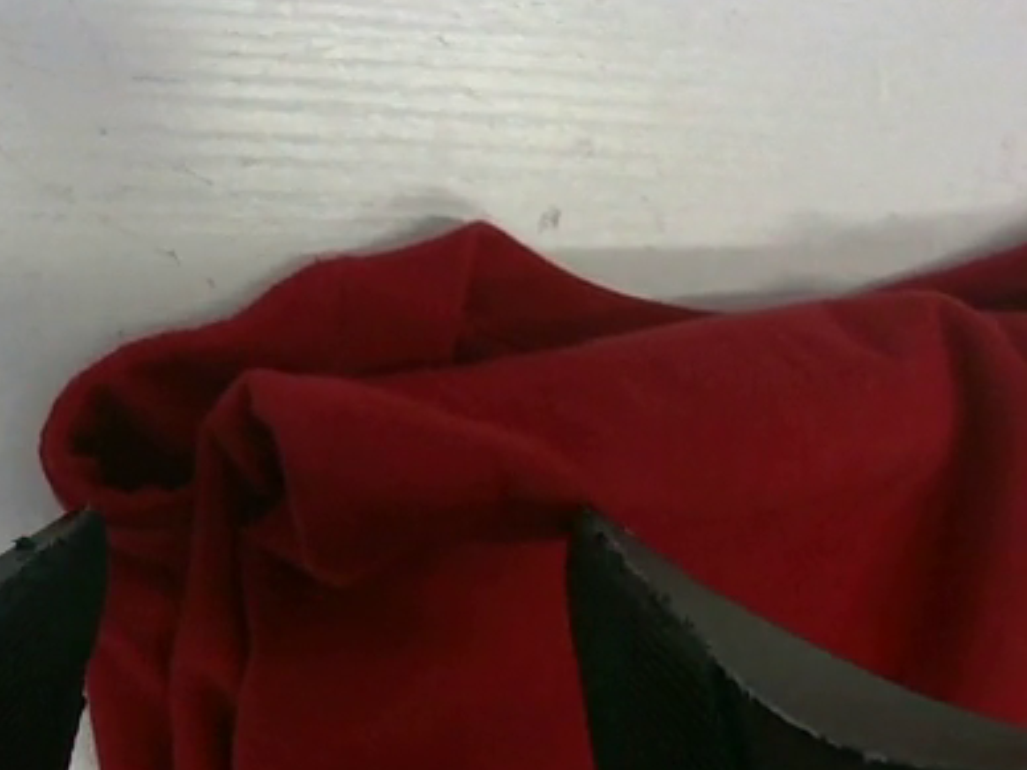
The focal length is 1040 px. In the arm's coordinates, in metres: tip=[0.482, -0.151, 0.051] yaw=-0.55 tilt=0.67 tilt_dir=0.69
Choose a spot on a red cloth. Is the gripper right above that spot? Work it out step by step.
Red cloth: at (938, 472)
Spot straight below the gripper: (318, 570)
Gap right in the image ≈ 0.103 m
Gap up in the image ≈ 0.009 m
Image right, in the arm's axes = (cos(yaw), sin(yaw)) = (cos(-0.55), sin(-0.55)) = (0.853, -0.523)
Image up, in the arm's axes = (-sin(yaw), cos(yaw)) = (0.523, 0.853)
Move = gap right × image right + gap up × image up = 0.103 × (0.853, -0.523) + 0.009 × (0.523, 0.853) = (0.093, -0.046) m
Target = tip + move = (0.482, -0.151) + (0.093, -0.046) = (0.575, -0.197) m
Distance to move = √(0.093² + (-0.046)²) = 0.104 m
Lined up (within 0.02 m)? 0.104 ≥ 0.02, so no
